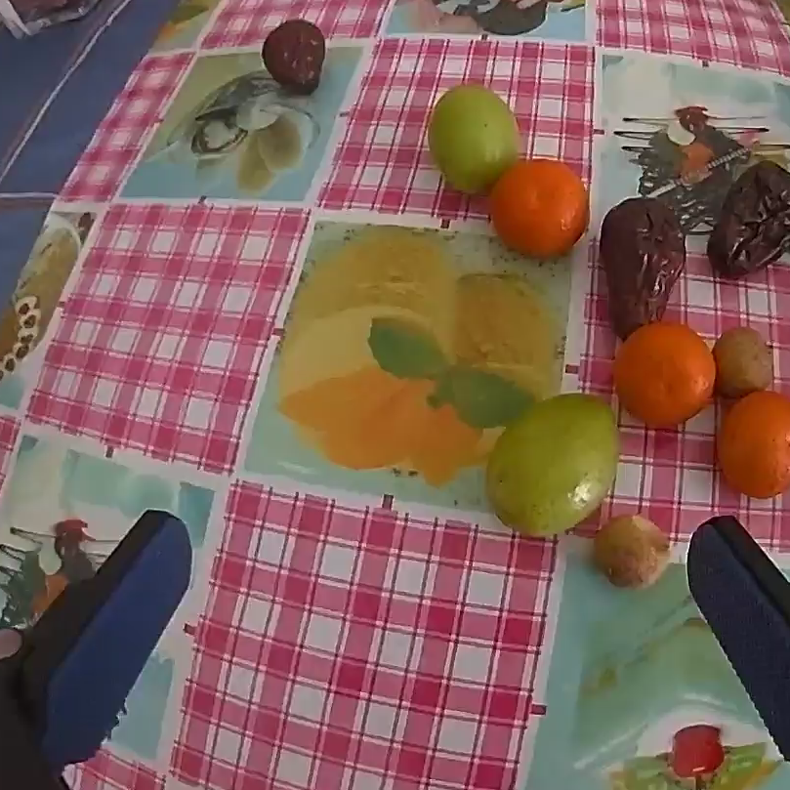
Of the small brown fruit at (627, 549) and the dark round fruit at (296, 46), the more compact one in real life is the small brown fruit.
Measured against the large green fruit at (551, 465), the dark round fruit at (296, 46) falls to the left in the image.
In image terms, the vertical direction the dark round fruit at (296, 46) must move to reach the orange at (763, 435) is down.
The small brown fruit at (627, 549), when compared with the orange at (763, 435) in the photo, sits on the left.
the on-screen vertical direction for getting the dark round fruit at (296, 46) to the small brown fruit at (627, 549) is down
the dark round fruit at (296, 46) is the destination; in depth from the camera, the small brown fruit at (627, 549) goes farther
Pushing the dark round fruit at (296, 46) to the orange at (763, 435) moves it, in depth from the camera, closer
